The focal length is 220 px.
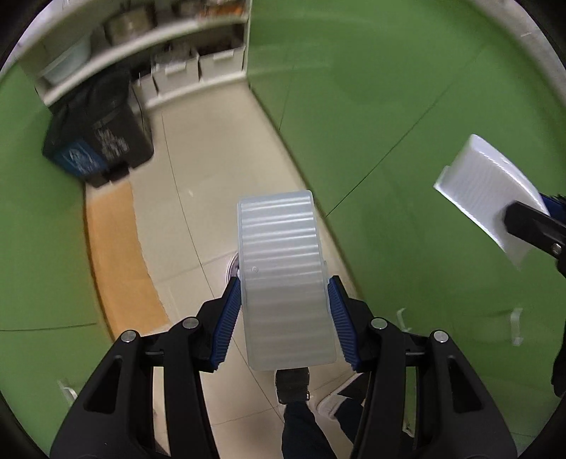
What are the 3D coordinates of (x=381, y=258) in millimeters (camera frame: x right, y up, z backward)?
(259, -78, -524)

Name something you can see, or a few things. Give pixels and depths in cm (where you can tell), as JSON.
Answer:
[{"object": "translucent ribbed plastic lid", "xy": [283, 268], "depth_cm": 12.6}, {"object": "black trash bin", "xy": [96, 138]}, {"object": "brown mat", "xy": [120, 254], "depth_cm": 66.4}, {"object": "white box", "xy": [488, 198]}]

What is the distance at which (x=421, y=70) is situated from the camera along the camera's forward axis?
20.3 centimetres

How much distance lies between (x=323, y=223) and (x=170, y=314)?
2.134 ft

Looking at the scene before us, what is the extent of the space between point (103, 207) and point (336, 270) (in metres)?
0.997

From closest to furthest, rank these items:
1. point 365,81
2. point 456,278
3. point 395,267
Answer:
point 456,278 → point 365,81 → point 395,267

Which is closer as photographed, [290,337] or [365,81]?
[290,337]

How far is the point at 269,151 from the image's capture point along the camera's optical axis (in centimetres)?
85.2

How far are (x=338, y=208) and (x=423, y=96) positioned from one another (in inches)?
17.74

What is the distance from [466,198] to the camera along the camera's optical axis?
87mm

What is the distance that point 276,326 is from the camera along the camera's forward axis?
0.112 meters

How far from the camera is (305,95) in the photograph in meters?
0.537

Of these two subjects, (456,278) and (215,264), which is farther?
(215,264)

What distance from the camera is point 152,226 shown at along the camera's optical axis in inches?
28.06

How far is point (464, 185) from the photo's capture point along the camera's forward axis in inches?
3.53

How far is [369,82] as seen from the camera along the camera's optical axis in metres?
0.311

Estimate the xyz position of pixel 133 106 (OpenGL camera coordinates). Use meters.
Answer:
(-0.534, 0.439, -0.551)

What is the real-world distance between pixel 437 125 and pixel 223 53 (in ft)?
3.044
